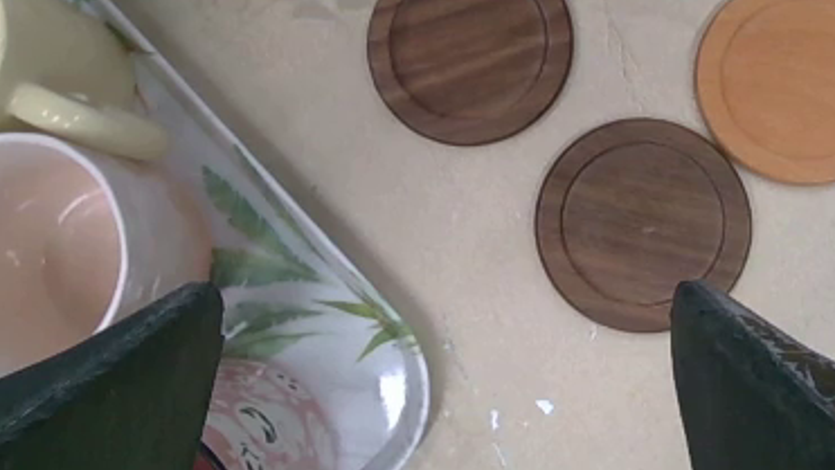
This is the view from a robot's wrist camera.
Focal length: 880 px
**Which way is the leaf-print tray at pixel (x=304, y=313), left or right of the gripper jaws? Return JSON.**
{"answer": "left"}

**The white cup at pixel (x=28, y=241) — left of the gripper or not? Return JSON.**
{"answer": true}

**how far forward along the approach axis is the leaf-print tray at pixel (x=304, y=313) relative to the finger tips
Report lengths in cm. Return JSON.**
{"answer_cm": 12.2}

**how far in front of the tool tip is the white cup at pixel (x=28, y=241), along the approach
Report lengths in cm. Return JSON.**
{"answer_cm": 13.4}

